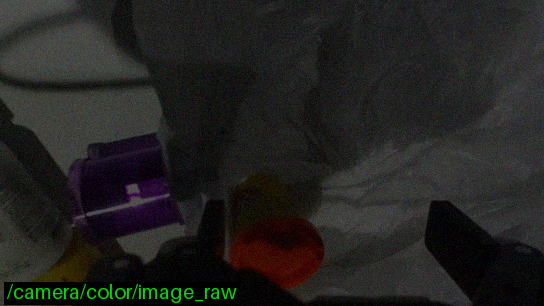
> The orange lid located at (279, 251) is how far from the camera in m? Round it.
0.20 m
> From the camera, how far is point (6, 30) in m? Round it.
0.17 m
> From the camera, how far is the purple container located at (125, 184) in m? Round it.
0.18 m
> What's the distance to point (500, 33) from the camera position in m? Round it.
0.22 m
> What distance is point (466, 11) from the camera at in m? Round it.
0.21 m
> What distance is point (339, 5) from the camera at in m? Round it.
0.19 m
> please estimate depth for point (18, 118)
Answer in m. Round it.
0.19 m
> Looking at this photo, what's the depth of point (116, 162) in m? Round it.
0.19 m
